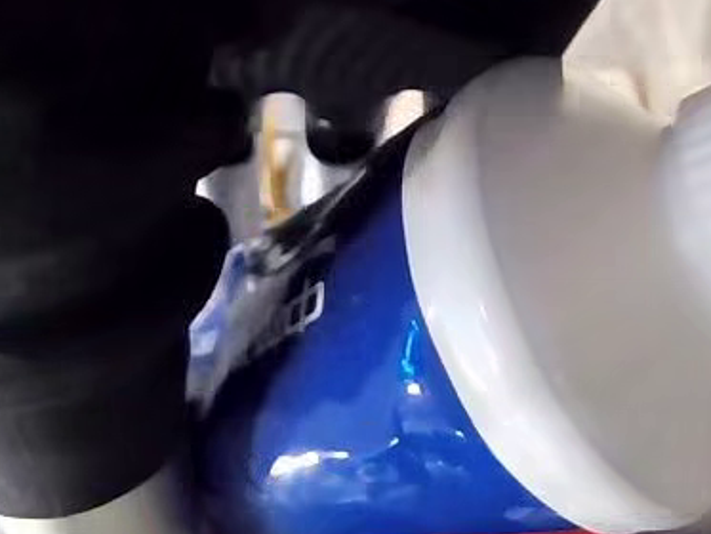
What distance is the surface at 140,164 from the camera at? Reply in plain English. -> The distance between the lens and the surface at 140,164 is 61 mm.
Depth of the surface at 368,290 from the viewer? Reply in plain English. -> From the look of it, the surface at 368,290 is 71 mm from the camera.
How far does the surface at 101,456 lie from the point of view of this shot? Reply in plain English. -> Measured from the camera, the surface at 101,456 is 73 mm away.
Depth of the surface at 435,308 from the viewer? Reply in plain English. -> In camera coordinates, the surface at 435,308 has a depth of 65 mm.
